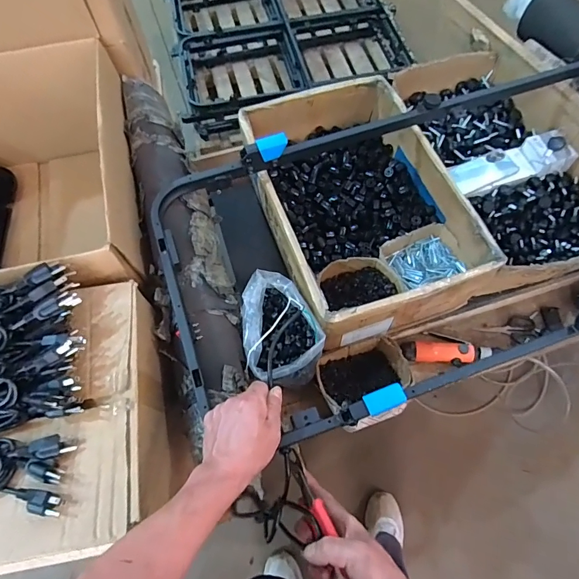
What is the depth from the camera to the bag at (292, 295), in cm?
70.4
